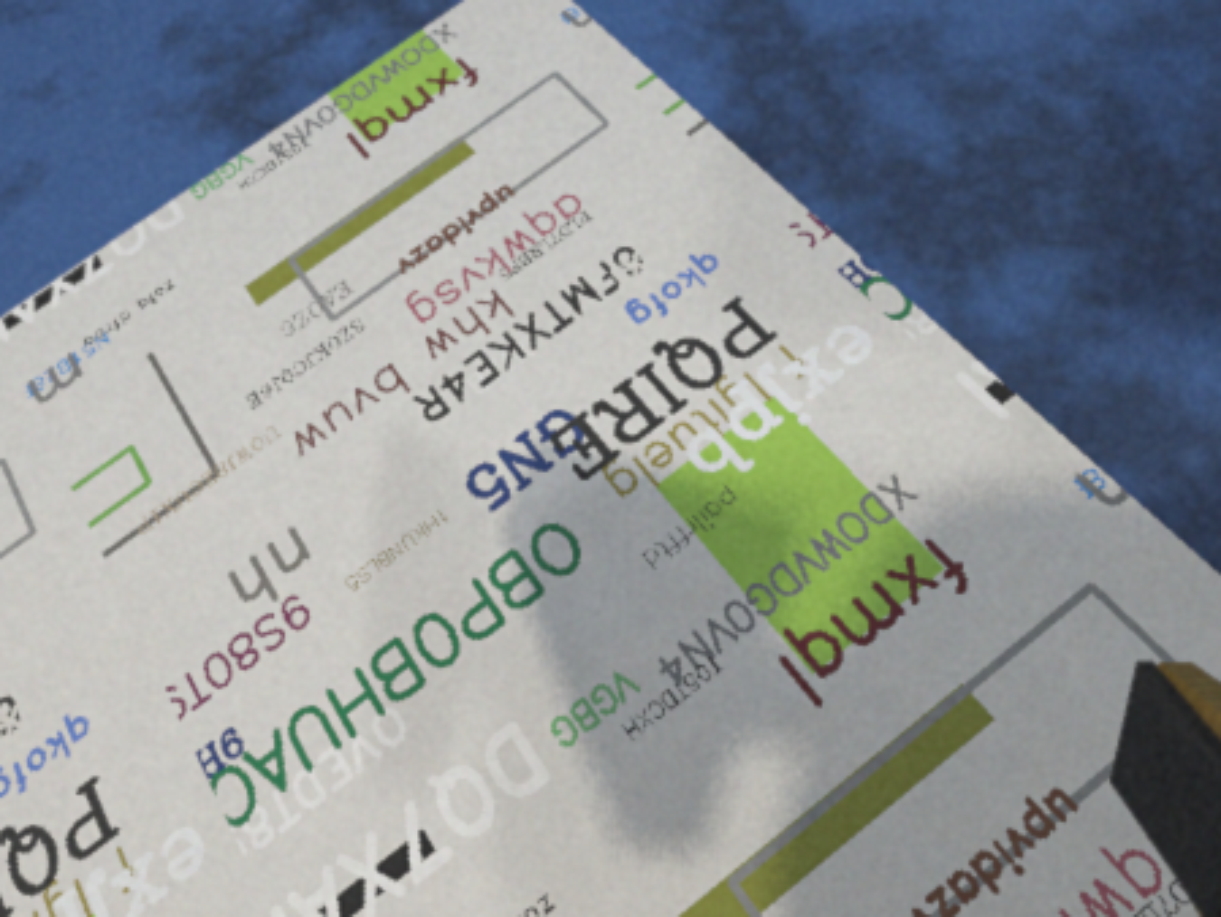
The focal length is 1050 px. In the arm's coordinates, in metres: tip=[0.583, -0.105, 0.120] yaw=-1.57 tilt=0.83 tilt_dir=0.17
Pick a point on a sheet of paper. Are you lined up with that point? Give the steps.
Sheet of paper: pixel (506, 579)
Spot straight below the gripper: (638, 783)
Error right in the picture: about -0.020 m
Error up in the picture: about 0.032 m
Picture right, in the arm's axes = (cos(yaw), sin(yaw)) = (cos(-1.57), sin(-1.57)) = (0.001, -1.000)
Picture up, in the arm's axes = (-sin(yaw), cos(yaw)) = (1.000, 0.001)
Move = error right * picture right + error up * picture up = -0.020 * (0.001, -1.000) + 0.032 * (1.000, 0.001) = (0.032, 0.020) m
Target = tip + move = (0.583, -0.105) + (0.032, 0.020) = (0.615, -0.085) m
Length of the move = sqrt(0.032^2 + 0.020^2) = 0.038 m
Lined up (within 0.02 m)? 0.038 >= 0.02, so no
